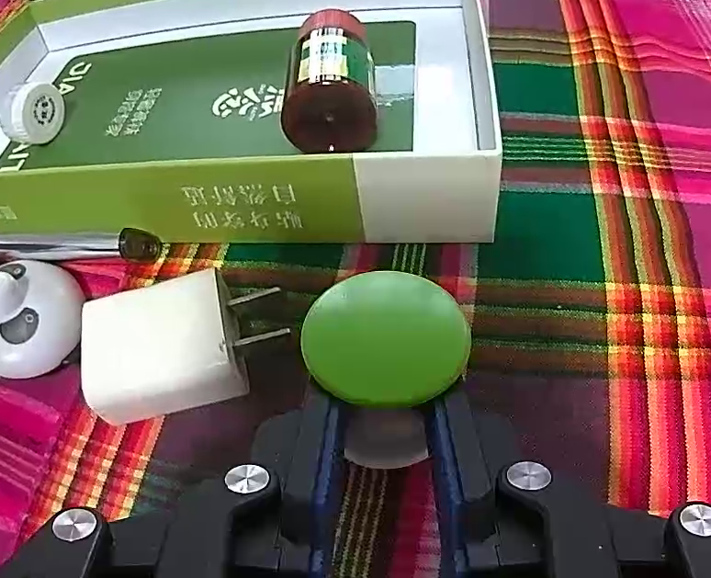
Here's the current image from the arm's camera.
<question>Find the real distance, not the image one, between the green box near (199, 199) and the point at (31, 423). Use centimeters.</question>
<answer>8.4 centimeters.</answer>
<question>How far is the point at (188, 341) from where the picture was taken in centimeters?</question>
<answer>13.1 centimeters.</answer>
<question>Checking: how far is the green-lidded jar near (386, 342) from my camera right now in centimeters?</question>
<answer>10.5 centimeters.</answer>
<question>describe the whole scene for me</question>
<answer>A gripper with dark jaws is around a round item with a green top, over a colorful plaid cloth. To the left are a white plug adapter, a rounded white object and a shiny item with a dark end. Behind them is an open green and white box holding a dark reddish-brown bottle with a red cap and a small round white item.</answer>
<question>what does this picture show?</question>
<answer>A robot gripper at a green-topped round item on a plaid cloth, with a white plug adapter and an open box containing a bottle nearby.</answer>
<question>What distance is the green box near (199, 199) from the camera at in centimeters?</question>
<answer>15.4 centimeters.</answer>
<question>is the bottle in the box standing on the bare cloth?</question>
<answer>No, it's inside the open box.</answer>
